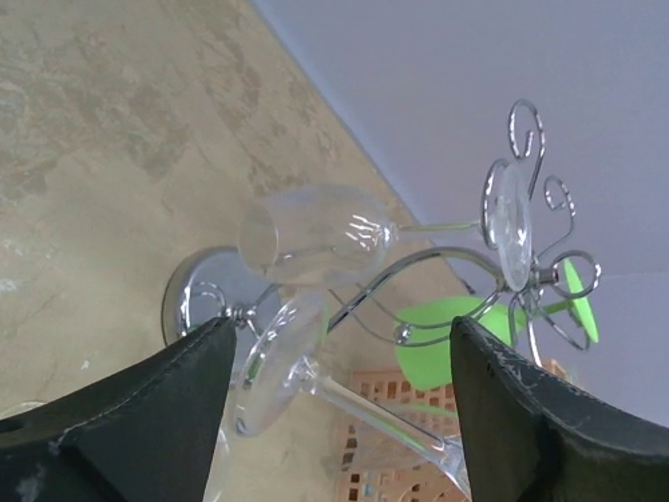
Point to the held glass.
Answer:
(270, 370)

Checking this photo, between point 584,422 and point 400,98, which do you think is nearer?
point 584,422

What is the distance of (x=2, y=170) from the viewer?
0.404m

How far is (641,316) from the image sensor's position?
92.8 centimetres

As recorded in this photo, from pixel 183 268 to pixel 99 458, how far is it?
1.491ft

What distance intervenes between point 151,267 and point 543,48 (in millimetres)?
542

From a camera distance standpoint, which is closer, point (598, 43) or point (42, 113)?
point (42, 113)

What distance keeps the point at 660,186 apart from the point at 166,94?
733 mm

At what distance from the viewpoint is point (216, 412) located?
0.132 metres

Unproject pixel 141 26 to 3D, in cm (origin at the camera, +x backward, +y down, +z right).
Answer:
(-52.6, -22.5, -19.3)

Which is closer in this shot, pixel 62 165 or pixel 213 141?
pixel 62 165

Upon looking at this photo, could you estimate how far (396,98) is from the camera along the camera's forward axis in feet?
2.539

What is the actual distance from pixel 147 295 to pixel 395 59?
1.517ft

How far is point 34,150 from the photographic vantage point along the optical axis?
425mm

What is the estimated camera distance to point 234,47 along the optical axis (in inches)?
24.95

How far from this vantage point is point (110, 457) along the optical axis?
79mm

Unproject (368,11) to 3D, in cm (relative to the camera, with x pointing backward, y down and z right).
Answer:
(-66.9, -31.3, 4.5)

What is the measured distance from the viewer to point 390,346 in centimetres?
81.3
